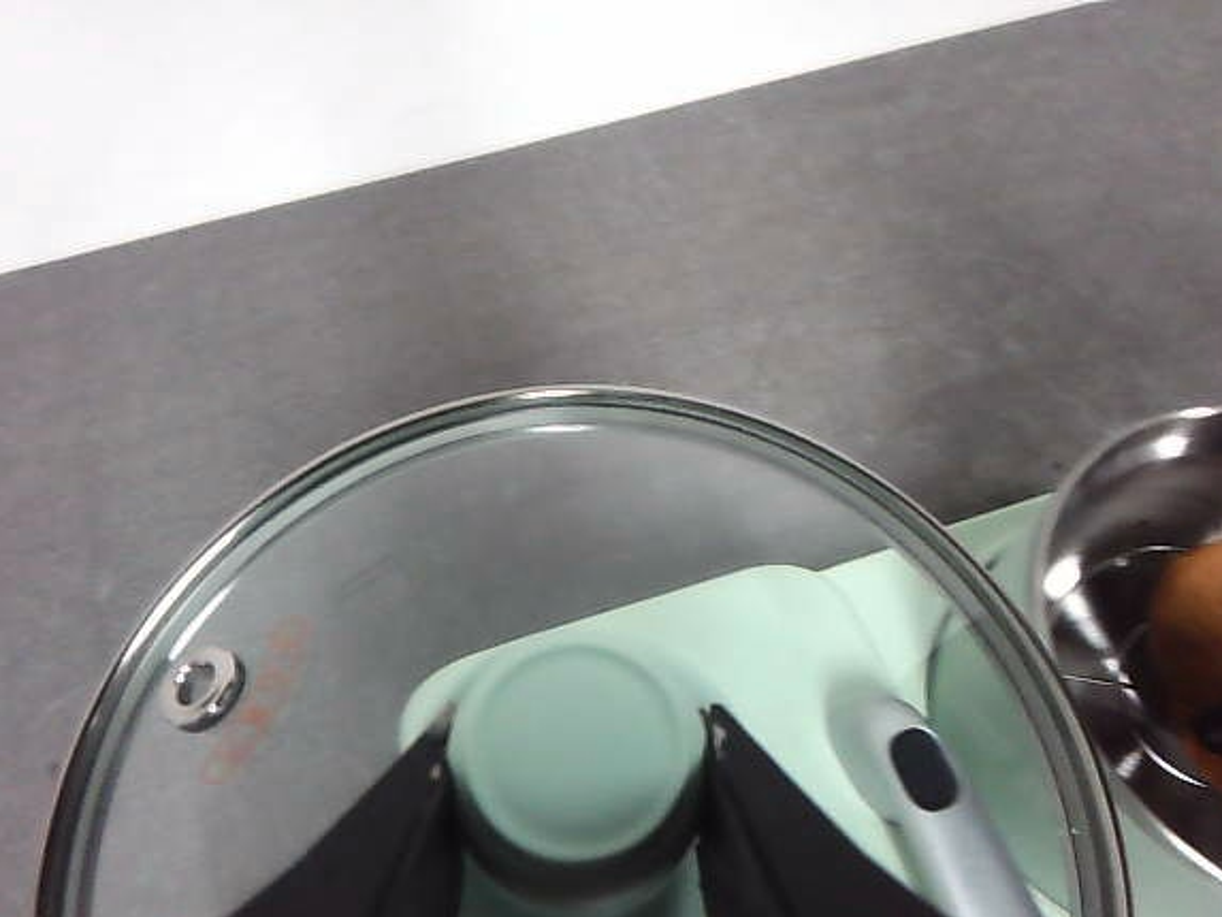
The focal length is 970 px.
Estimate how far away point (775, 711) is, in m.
0.205
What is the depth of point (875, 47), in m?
0.585
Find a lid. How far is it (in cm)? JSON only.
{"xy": [527, 559], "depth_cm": 18.1}
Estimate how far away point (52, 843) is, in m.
0.148
